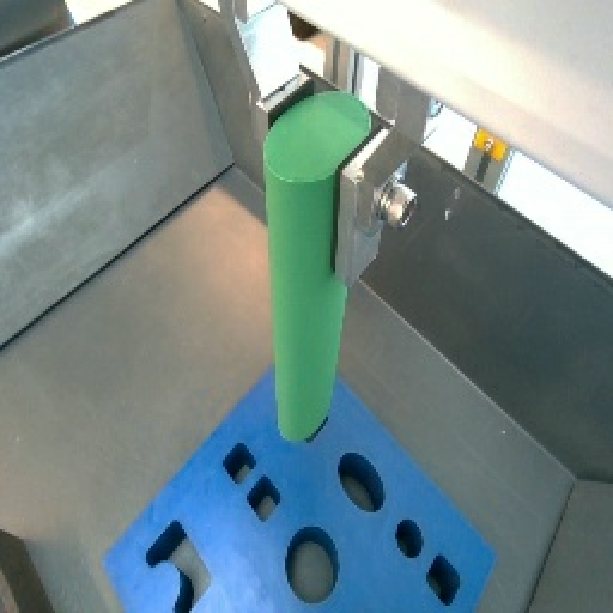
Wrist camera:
Query: Tell me the distance from the viewpoint to point (250, 283). Use mm.
Result: 484 millimetres
Query: For the peg near (305, 312) and point (319, 381), which is farther from the camera?
Result: point (319, 381)
Query: Depth estimate for point (264, 80), please. Use mm.
Result: 121 millimetres
